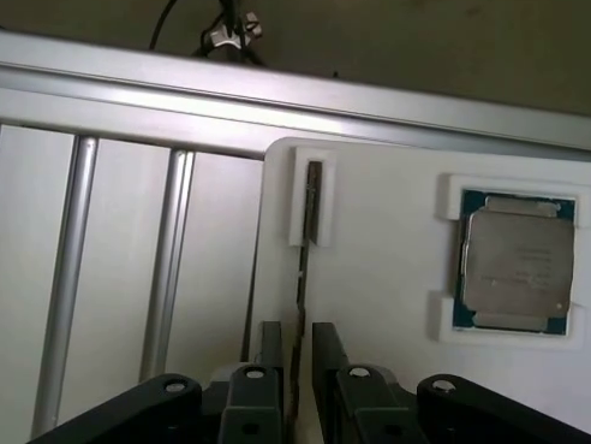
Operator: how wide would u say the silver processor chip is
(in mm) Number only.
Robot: 42
